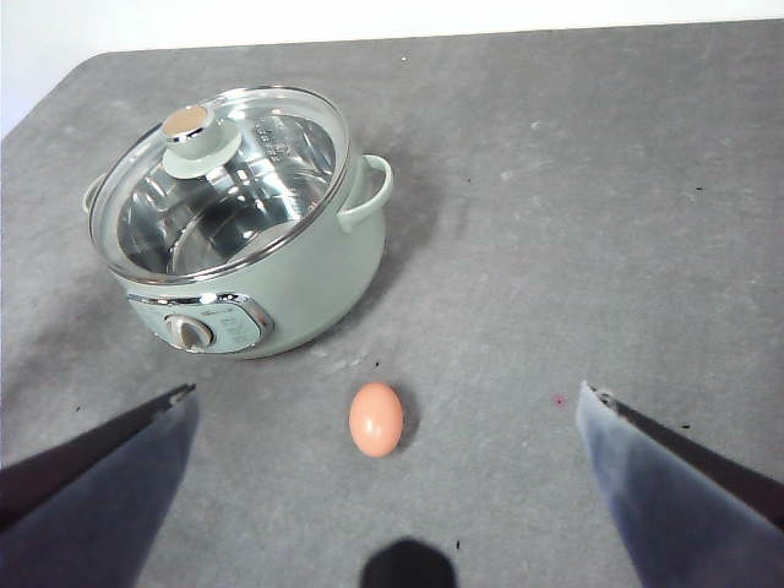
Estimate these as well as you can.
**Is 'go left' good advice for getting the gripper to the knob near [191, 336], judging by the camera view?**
Yes

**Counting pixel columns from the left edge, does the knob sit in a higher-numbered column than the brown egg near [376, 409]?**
No

